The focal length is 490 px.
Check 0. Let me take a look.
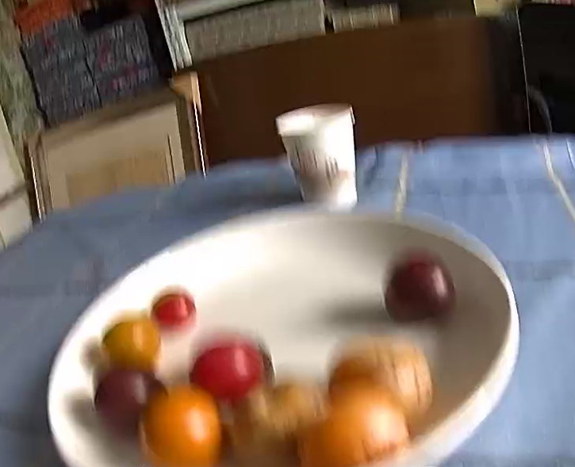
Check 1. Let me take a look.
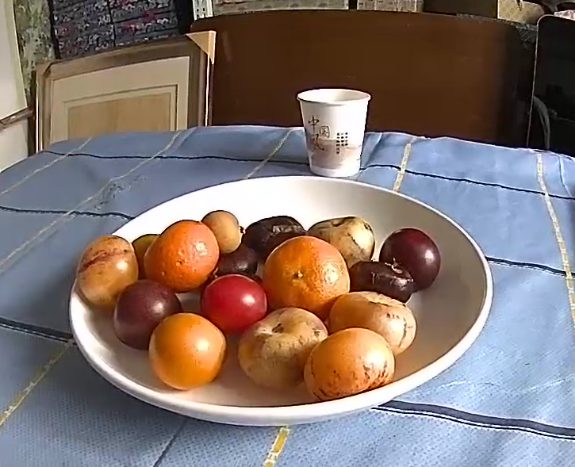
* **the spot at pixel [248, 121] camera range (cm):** 138.4
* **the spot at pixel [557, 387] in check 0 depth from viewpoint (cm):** 20.7
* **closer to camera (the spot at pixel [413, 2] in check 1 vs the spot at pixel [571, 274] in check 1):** spot at pixel [571, 274] in check 1
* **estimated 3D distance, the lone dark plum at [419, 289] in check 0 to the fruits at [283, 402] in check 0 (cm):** 10.4
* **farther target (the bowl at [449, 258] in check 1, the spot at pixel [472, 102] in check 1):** spot at pixel [472, 102] in check 1
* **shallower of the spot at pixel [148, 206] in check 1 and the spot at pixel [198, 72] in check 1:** spot at pixel [148, 206] in check 1
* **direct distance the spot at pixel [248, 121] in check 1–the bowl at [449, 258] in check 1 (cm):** 114.7
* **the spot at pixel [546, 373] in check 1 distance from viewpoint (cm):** 24.5
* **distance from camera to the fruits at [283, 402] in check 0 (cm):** 18.5
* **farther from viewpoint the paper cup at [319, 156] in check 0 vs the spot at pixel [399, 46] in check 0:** spot at pixel [399, 46] in check 0
